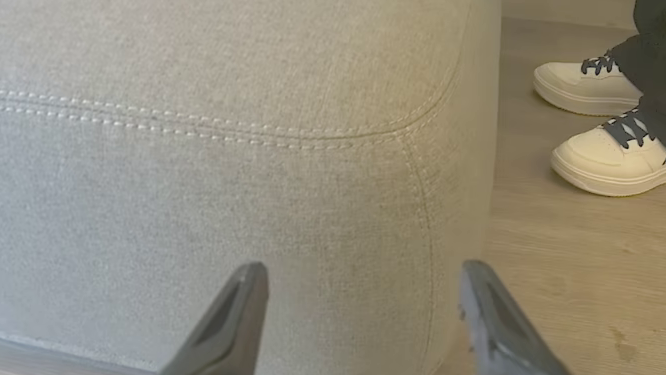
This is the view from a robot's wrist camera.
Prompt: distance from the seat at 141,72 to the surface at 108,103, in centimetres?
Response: 2.3

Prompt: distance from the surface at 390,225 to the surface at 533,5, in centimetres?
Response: 113.9

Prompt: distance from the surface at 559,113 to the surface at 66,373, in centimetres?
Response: 82.3

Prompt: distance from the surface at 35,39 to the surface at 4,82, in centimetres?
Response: 3.0

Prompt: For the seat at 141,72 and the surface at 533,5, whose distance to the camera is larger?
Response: surface at 533,5

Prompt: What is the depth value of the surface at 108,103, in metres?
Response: 0.267

